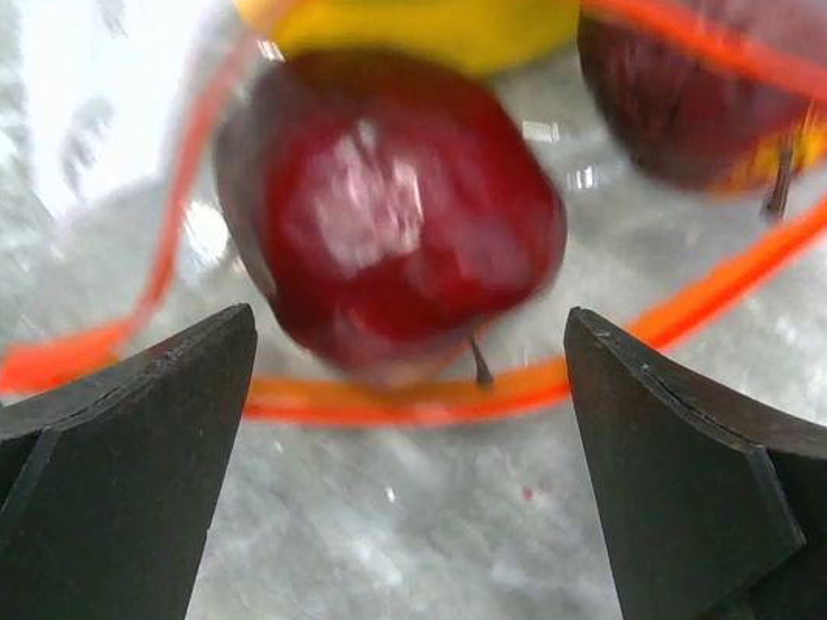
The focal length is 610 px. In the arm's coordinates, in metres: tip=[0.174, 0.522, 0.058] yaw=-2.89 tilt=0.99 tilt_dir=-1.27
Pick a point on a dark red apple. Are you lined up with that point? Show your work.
Dark red apple: pixel (394, 215)
Going straight down, the gripper lands at: (407, 322)
Error right in the picture ≈ 0.000 m
Error up in the picture ≈ 0.023 m
Picture right, in the arm's axes = (cos(yaw), sin(yaw)) = (cos(-2.89), sin(-2.89)) = (-0.969, -0.249)
Picture up, in the arm's axes = (-sin(yaw), cos(yaw)) = (0.249, -0.969)
Move = error right · picture right + error up · picture up = 0.000 · (-0.969, -0.249) + 0.023 · (0.249, -0.969) = (0.006, -0.022) m
New position = tip + move = (0.174, 0.522) + (0.006, -0.022) = (0.180, 0.500) m
Length of the move = √(0.006² + (-0.022)²) = 0.023 m
Lined up (within 0.02 m)? 0.023 ≥ 0.02, so no
